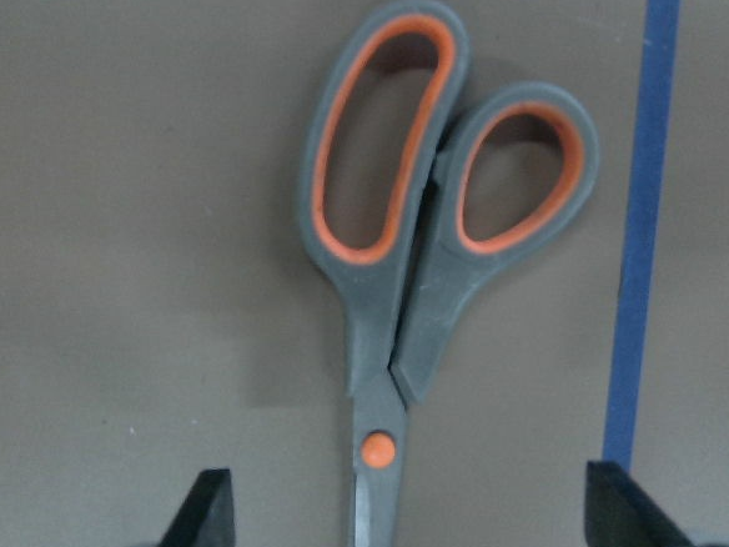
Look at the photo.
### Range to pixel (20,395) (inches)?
roughly 6.3 in

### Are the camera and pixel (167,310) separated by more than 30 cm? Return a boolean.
false

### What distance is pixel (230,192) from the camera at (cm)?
roughly 15.6 cm

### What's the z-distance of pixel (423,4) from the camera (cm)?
roughly 14.5 cm

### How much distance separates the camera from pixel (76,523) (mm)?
roughly 167 mm

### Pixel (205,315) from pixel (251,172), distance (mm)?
roughly 41 mm

